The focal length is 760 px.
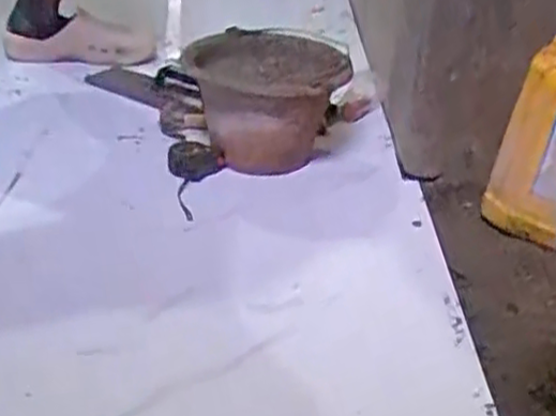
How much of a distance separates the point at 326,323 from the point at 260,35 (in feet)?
1.669

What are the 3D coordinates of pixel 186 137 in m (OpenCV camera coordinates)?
(-0.143, -0.111, 1.195)

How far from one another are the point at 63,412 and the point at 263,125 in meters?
0.527

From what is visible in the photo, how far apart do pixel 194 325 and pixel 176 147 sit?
411 mm

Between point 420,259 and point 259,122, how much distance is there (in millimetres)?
300

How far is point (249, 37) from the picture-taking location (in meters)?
1.176

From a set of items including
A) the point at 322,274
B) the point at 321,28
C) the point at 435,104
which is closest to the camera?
the point at 322,274

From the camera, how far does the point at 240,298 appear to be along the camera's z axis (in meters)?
0.864

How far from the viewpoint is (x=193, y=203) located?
1071mm

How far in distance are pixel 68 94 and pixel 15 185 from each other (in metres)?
0.210

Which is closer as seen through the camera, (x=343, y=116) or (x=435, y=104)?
(x=435, y=104)

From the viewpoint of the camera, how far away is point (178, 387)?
765 mm

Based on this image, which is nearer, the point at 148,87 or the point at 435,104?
the point at 435,104

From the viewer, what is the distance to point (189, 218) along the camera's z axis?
3.453 feet

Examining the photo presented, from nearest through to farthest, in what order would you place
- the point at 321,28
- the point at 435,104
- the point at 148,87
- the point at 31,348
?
the point at 31,348 < the point at 435,104 < the point at 148,87 < the point at 321,28

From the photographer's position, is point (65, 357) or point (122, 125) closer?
point (65, 357)

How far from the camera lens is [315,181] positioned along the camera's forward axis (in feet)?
3.934

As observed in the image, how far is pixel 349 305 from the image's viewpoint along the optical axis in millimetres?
915

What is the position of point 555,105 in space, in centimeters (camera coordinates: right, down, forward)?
(36.7, -13.6, 101.1)

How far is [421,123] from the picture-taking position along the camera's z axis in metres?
1.143

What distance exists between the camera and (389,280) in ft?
3.205

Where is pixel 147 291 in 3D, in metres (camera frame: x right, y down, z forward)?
(-0.153, 0.098, 0.893)

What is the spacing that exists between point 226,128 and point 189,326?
35.4 cm
